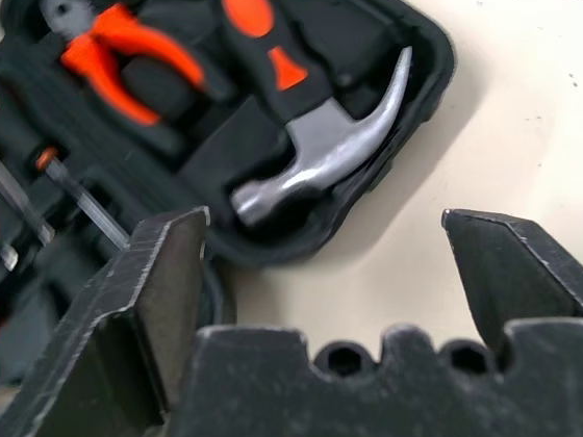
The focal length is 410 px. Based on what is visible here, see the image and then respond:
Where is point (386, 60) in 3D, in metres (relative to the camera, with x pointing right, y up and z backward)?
(0.045, 0.075, -0.191)

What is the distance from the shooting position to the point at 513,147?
180mm

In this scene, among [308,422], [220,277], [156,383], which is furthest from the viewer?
[220,277]

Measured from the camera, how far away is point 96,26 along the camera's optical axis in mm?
217

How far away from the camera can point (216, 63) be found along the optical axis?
198mm

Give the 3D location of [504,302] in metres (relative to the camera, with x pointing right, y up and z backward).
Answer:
(0.041, -0.016, -0.078)

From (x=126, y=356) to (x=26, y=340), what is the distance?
14.6 centimetres

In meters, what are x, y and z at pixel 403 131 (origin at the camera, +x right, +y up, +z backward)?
(0.050, 0.039, -0.182)

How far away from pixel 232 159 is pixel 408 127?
3.15 inches

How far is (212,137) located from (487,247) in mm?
137

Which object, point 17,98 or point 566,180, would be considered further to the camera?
point 17,98

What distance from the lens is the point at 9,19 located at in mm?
235

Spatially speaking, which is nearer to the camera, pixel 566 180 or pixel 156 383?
pixel 156 383

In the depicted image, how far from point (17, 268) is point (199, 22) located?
0.484ft

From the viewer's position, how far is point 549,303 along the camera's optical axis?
6.5 cm

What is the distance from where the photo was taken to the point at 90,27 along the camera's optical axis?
221 millimetres

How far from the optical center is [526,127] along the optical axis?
18.2 cm

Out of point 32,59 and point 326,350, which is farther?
point 32,59

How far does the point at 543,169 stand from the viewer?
17.5cm

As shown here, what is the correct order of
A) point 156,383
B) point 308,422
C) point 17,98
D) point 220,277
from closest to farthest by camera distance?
point 308,422, point 156,383, point 220,277, point 17,98

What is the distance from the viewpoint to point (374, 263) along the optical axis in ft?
0.573

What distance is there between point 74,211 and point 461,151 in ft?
0.598

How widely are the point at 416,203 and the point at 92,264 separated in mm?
146
